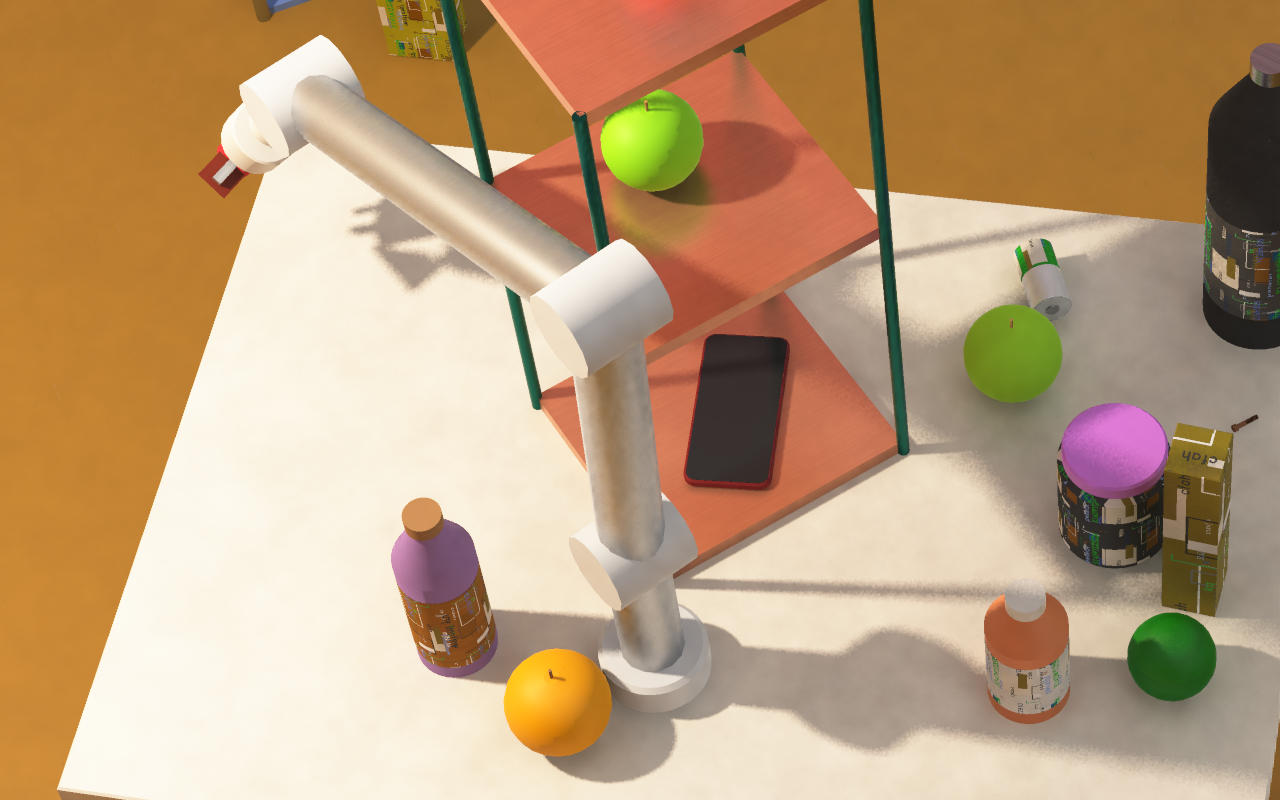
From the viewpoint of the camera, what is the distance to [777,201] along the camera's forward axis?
274.0cm

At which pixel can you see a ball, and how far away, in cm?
(1171,656), 275.6 cm

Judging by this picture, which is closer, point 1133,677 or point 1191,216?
point 1133,677

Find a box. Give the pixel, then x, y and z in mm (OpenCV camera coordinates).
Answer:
(1196,519), at (410, 88, 2738)

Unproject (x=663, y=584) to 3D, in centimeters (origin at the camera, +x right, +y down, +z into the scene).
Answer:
(1.7, 13.6, 274.2)

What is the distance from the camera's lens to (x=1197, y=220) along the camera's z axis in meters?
3.879

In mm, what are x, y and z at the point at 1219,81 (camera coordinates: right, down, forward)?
(621, -341, 3980)

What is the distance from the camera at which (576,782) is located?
2.820 metres

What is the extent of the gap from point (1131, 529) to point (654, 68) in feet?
2.001

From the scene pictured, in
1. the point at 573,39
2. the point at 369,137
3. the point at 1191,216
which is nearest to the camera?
the point at 573,39

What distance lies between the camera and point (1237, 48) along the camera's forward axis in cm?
400.4

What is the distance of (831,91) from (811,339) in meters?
1.056

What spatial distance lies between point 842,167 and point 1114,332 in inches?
39.27

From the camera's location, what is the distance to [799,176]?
9.026ft

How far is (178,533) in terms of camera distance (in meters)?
2.988

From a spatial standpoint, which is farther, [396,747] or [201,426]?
[201,426]

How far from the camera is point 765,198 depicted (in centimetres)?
274.3

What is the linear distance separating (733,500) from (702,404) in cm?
9.2

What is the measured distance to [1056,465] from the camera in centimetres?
293.7
